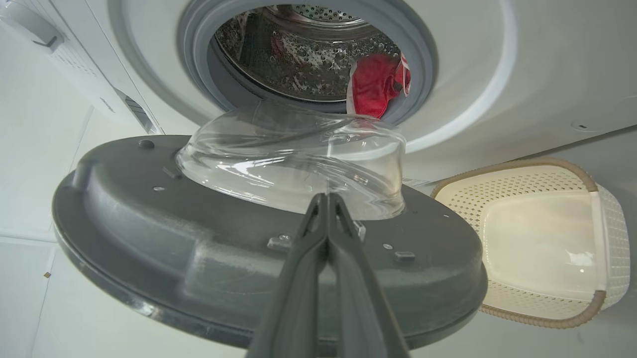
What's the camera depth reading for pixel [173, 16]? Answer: 0.266 meters
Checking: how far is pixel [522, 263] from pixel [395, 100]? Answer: 0.385 meters
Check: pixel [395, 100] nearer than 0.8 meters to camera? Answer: yes
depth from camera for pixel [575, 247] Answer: 0.388 meters
